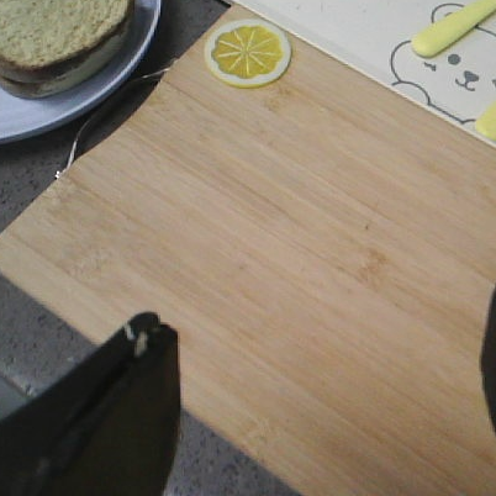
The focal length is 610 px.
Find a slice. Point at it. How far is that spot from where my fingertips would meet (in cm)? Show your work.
Where the fingertips would meet: at (330, 352), depth ≈ 11.7 cm
Slice: at (248, 51), depth ≈ 41.6 cm
Ahead = object depth - fingertip depth = 41.6 - 11.7 = 29.9 cm
Right of the fingertips ≈ -4.8 cm
Down from the fingertips ≈ -12.4 cm
Total distance = √(ahead² + right² + down²) = √(29.9² + (-4.8)² + (-12.4)²) = 32.7 cm
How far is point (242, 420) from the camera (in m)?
0.315
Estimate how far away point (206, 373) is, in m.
0.324
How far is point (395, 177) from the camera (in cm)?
38.5
